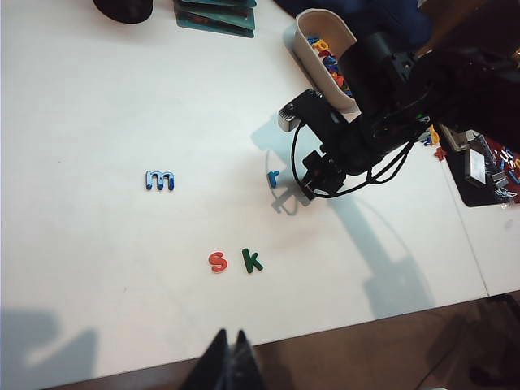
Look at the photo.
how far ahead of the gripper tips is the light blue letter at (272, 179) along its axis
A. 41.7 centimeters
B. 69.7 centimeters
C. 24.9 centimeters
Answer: A
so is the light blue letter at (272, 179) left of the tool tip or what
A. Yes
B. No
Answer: B
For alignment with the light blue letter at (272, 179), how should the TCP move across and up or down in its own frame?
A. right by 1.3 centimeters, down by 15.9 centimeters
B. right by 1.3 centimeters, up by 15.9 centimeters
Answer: A
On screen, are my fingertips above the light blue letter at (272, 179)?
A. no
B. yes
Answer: A
